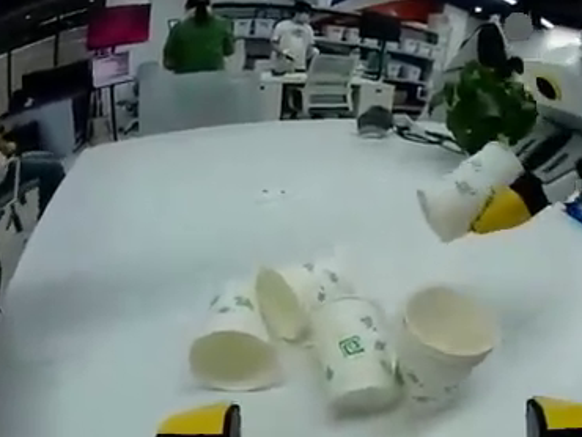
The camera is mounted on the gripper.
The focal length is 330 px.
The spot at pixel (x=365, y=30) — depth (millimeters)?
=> approx. 3575 mm
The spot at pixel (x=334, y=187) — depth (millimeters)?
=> approx. 659 mm
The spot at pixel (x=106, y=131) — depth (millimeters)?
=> approx. 3872 mm
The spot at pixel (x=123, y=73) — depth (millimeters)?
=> approx. 2392 mm
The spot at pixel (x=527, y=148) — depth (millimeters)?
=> approx. 239 mm
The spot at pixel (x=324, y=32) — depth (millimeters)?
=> approx. 4705 mm
